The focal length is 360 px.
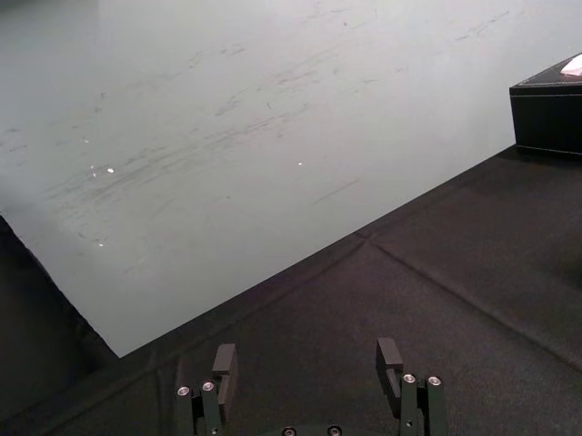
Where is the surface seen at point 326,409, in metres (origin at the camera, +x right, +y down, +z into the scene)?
(0.029, 0.174, 0.326)

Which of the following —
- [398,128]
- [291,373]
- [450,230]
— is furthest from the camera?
[398,128]

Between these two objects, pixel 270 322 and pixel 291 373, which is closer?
pixel 291 373

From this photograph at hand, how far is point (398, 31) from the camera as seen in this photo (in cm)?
69.7

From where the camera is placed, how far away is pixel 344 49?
0.677m

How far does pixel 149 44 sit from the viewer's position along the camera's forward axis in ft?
1.917

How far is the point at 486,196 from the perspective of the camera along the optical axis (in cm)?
50.5

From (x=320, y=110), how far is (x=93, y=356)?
628 mm

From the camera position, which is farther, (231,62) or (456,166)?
(456,166)

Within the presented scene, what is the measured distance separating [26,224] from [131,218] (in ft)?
0.547

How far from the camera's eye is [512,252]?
1.242 feet

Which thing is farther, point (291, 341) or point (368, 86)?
point (368, 86)

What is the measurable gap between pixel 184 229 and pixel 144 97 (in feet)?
0.798

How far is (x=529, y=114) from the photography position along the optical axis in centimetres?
50.9

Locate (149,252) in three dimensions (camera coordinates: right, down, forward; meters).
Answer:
(-0.273, 0.064, 0.680)

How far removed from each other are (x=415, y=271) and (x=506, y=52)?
636 mm

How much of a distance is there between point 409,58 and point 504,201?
0.391m

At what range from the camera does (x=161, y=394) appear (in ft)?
1.477

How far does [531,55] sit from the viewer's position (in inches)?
31.83

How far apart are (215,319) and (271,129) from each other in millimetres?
356

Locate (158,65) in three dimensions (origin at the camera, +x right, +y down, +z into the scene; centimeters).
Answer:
(-22.5, -25.4, 59.7)

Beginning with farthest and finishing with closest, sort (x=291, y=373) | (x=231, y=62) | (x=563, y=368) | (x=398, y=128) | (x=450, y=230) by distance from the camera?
(x=398, y=128) > (x=231, y=62) > (x=450, y=230) > (x=291, y=373) > (x=563, y=368)

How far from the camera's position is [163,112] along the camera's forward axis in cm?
61.7
